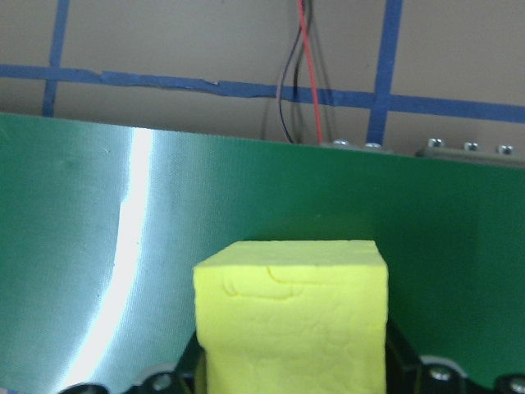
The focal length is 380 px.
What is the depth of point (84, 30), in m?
0.28
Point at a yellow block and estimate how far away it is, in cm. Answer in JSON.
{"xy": [290, 312], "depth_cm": 12.7}
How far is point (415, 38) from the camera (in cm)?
22.9
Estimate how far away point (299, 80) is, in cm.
24.3
